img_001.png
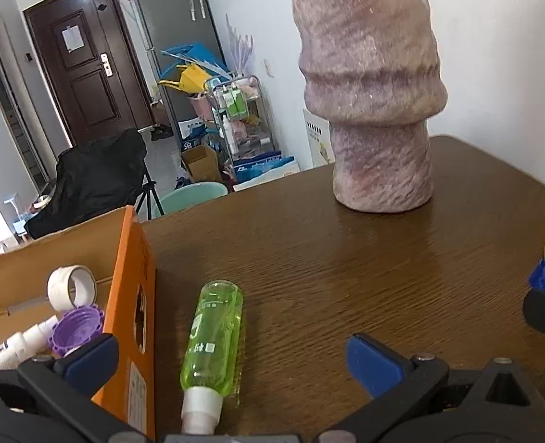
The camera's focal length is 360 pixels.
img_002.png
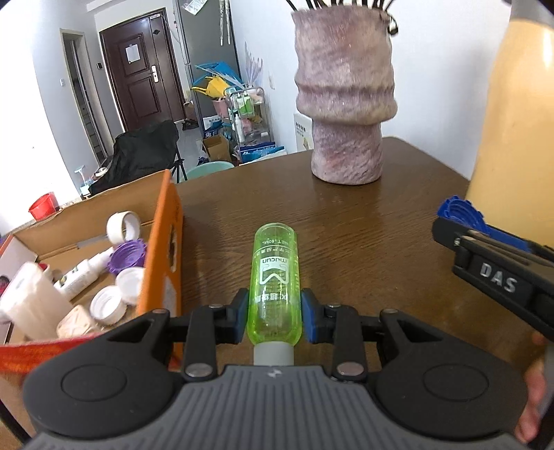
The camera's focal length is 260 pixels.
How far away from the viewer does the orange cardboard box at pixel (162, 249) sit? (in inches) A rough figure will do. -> 8 in.
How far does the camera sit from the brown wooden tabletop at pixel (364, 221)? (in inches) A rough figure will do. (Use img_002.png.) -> 11 in.
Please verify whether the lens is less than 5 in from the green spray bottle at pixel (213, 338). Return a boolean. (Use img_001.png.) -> False
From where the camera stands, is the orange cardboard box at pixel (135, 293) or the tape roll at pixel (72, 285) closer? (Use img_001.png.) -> The orange cardboard box.
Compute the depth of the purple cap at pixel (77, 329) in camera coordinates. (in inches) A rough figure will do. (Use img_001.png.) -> 10 in.
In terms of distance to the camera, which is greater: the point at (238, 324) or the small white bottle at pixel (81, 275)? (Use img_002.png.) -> The small white bottle at pixel (81, 275).
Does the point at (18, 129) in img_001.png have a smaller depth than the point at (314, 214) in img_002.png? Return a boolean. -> False
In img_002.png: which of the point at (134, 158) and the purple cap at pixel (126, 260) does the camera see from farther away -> The point at (134, 158).
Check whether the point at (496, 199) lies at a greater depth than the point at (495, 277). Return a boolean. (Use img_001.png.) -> True
